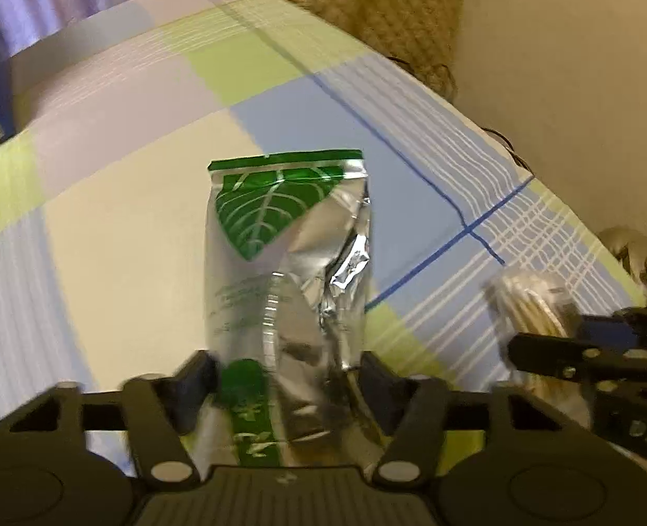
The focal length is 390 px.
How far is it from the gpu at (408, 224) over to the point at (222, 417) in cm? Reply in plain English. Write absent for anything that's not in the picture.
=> absent
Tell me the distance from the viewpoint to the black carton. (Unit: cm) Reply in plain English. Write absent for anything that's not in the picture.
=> absent
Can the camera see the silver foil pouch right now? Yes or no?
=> Yes.
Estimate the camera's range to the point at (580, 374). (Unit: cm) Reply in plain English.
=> The camera depth at the point at (580, 374) is 13.2 centimetres.
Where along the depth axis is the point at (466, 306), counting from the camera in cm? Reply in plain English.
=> The estimated depth of the point at (466, 306) from the camera is 19.7 centimetres.
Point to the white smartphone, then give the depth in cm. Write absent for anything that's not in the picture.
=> absent
